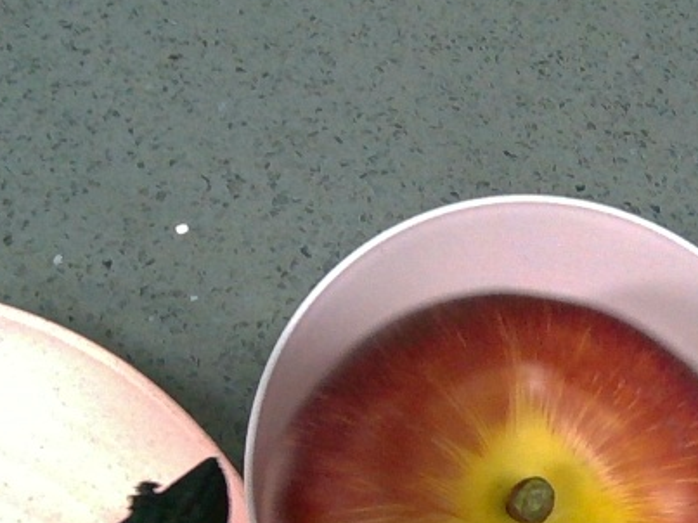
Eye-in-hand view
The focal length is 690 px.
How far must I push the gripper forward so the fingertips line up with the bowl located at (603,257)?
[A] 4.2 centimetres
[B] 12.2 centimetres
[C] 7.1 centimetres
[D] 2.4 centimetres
A
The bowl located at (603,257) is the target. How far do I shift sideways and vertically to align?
1.9 centimetres right; 2.0 centimetres up
